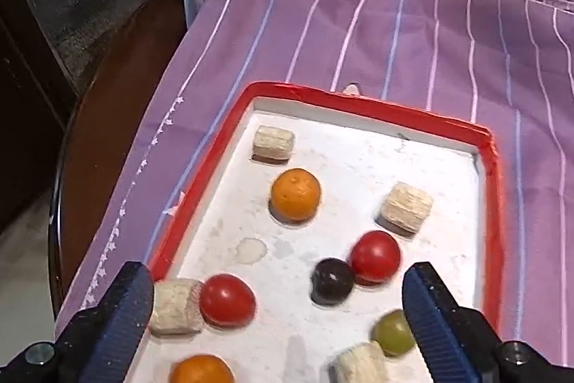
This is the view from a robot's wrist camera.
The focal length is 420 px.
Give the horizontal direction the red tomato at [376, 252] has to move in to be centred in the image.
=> left
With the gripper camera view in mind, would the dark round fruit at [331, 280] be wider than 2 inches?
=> no
